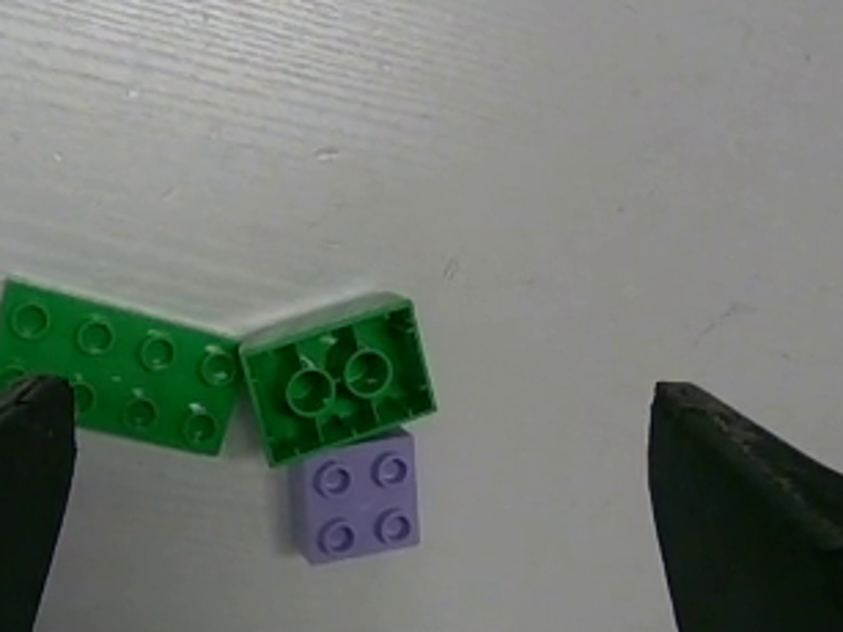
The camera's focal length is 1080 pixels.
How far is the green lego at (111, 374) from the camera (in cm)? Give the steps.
True size ≈ 3.2 cm
Edges: (96, 430), (129, 311)
Size in the image = √((129 - 96)² + (430 - 311)²) = 123 px
Distance = focal length · true size / size in the image = 1080 · 3.2 / 123 = 28.1 cm
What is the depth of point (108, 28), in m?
0.272
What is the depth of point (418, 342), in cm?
28.7
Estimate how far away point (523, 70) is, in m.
0.312
